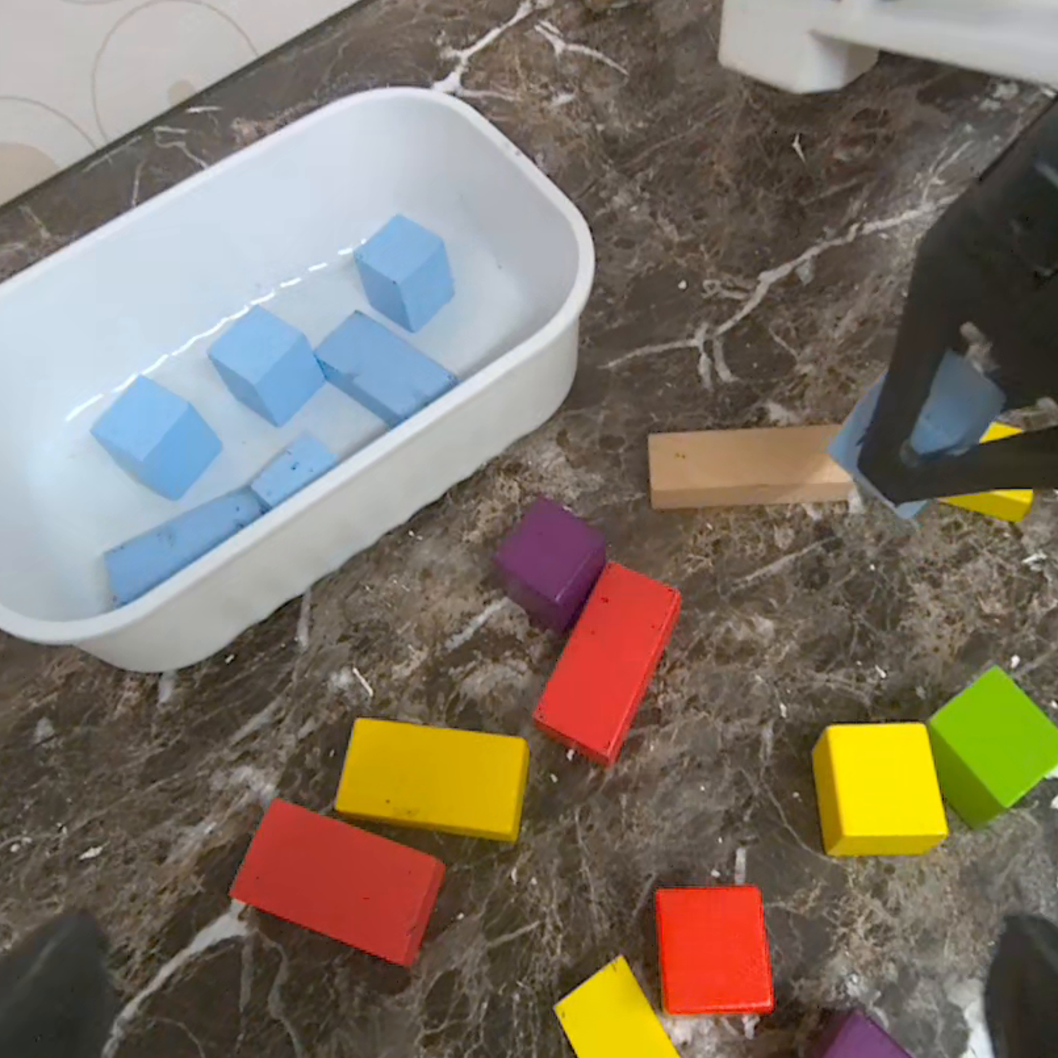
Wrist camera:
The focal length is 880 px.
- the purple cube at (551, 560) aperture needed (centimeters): 3.4
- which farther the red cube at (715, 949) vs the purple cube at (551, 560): purple cube
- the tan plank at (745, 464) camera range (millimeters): 337
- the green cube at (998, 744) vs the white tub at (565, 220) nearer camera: green cube
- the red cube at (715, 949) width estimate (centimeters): 3.0
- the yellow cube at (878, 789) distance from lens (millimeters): 259
